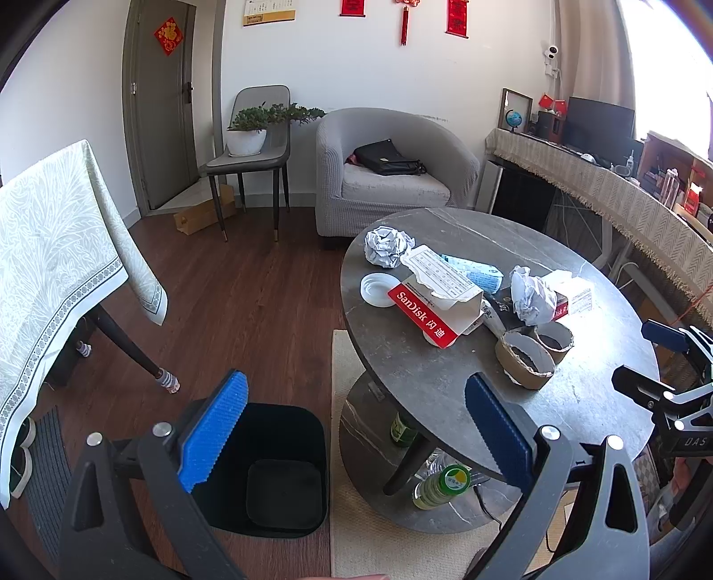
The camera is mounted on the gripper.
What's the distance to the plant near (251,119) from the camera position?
Around 1006 mm.
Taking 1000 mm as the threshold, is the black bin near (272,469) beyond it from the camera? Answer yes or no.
no
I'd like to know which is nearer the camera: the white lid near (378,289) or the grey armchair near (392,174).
The nearer one is the white lid.
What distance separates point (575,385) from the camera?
184 mm.
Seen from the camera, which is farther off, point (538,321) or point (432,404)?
Point (538,321) is more distant.
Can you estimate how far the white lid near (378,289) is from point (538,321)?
About 160 mm apart.
